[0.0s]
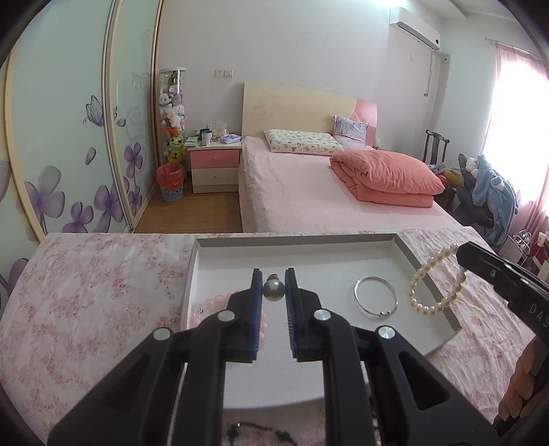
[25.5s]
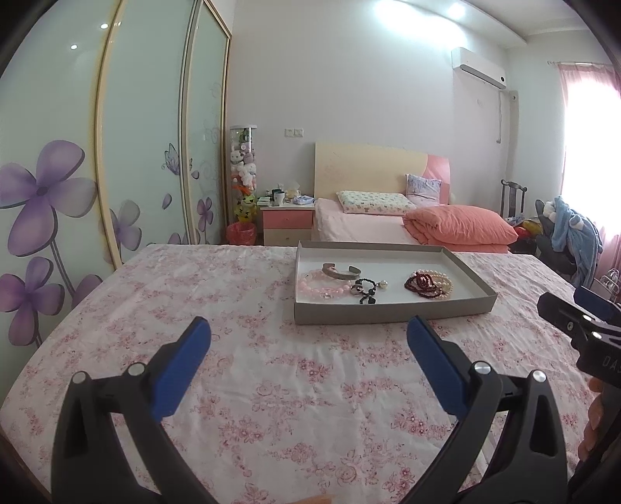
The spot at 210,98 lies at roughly 60.5 inches from the camera.
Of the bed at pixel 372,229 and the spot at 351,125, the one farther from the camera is the spot at 351,125.
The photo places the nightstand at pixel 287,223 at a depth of 80.4 inches.
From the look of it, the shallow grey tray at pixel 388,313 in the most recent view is 11.4 inches from the camera.
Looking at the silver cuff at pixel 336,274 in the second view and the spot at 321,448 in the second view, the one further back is the silver cuff at pixel 336,274 in the second view.
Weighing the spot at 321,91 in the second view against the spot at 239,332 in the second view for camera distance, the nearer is the spot at 239,332 in the second view.
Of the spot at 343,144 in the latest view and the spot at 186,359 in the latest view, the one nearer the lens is the spot at 186,359 in the latest view.
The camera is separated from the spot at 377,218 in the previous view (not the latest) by 39.8 inches.
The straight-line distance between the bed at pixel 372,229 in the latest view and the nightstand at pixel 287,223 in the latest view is 31.0 inches.
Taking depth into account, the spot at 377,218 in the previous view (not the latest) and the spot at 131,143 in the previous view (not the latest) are 68.6 inches apart.
